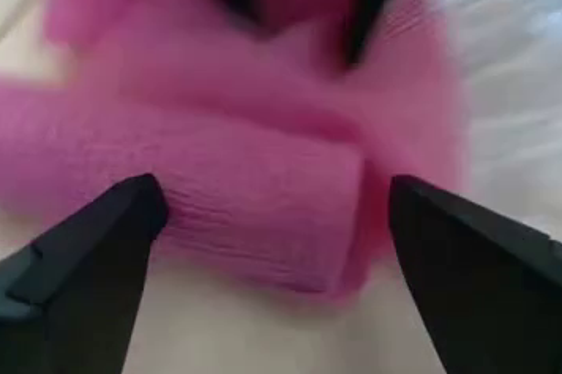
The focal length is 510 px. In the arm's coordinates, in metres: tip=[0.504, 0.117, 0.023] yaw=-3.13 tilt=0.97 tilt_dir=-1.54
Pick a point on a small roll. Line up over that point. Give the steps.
Small roll: pixel (27, 144)
Spot straight below the gripper: (266, 202)
Error right in the image ≈ -0.055 m
Error up in the image ≈ 0.014 m
Image right, in the arm's axes = (cos(yaw), sin(yaw)) = (cos(-3.13), sin(-3.13)) = (-1.000, -0.012)
Image up, in the arm's axes = (-sin(yaw), cos(yaw)) = (0.012, -1.000)
Move = error right * image right + error up * image up = -0.055 * (-1.000, -0.012) + 0.014 * (0.012, -1.000) = (0.055, -0.013) m
Target = tip + move = (0.504, 0.117) + (0.055, -0.013) = (0.559, 0.104) m
Distance to move = sqrt(0.055^2 + (-0.013)^2) = 0.057 m
Lined up already (within 0.02 m)? 0.057 >= 0.02, so no
